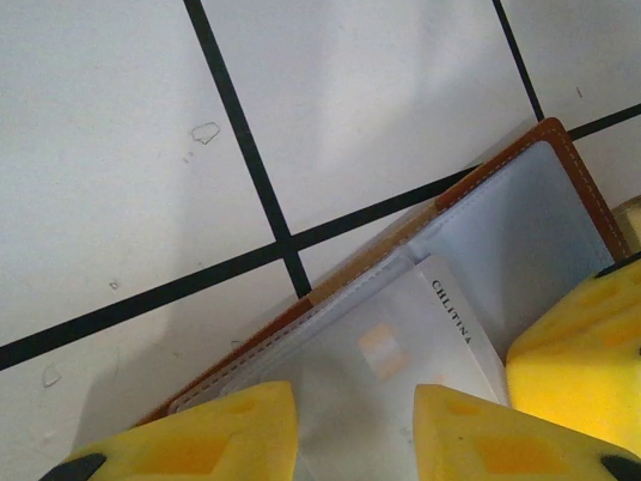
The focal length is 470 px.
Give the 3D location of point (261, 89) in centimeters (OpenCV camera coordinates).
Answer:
(-1.4, -3.6, 11.2)

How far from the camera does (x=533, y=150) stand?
0.451ft

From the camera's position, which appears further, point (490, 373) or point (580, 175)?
point (580, 175)

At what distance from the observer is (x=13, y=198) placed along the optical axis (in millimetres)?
89

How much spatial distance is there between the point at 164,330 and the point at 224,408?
2.4 centimetres

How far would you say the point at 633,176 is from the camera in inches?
6.66

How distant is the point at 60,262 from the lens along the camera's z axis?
0.298ft

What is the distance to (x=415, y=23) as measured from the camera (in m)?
0.135

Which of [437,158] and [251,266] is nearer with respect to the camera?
[251,266]

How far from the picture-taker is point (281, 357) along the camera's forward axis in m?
0.097

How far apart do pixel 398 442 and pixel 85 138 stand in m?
0.091

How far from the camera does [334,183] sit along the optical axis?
0.384 ft

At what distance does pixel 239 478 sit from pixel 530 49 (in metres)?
0.156

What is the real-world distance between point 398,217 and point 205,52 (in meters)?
0.061

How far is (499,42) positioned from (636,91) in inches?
2.87

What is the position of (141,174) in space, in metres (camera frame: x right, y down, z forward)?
(-0.037, -0.014, 0.099)

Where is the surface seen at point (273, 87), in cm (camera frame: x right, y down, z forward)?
(-1.1, -3.7, 11.4)

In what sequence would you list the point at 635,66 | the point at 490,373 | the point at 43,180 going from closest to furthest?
the point at 43,180
the point at 490,373
the point at 635,66

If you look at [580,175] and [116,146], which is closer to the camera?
[116,146]

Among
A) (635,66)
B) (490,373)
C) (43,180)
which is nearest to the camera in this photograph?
(43,180)

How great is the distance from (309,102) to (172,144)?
3.5cm

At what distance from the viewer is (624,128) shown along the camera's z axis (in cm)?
17.1

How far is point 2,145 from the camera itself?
89mm
